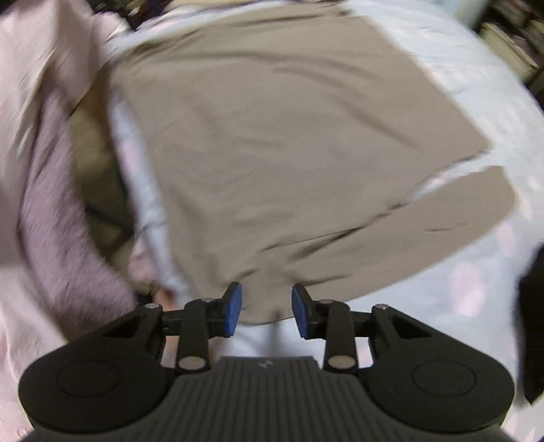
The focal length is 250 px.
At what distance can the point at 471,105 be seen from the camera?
366 millimetres

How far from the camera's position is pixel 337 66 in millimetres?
321

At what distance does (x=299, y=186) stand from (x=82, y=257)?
11.77 inches

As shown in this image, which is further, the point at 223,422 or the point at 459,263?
the point at 459,263

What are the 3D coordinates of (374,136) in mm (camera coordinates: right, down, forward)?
(130, -113, 282)

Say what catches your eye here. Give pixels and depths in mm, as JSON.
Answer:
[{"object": "sleeve", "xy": [425, 235], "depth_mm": 246}]

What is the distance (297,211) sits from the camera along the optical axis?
0.238 m

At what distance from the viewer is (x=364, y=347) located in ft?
0.609

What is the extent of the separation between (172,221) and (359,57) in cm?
38.9

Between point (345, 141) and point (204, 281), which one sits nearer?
point (204, 281)

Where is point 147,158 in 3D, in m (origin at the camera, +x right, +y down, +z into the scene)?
(-0.133, -0.076, 0.252)

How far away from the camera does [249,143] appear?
25.9cm

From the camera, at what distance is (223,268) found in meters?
0.216

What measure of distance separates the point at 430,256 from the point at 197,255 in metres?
0.242

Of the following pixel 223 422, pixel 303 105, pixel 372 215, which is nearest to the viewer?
pixel 223 422

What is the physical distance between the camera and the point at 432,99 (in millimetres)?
336

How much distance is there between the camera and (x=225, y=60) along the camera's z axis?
0.303 m

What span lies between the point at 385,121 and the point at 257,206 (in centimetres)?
21.3
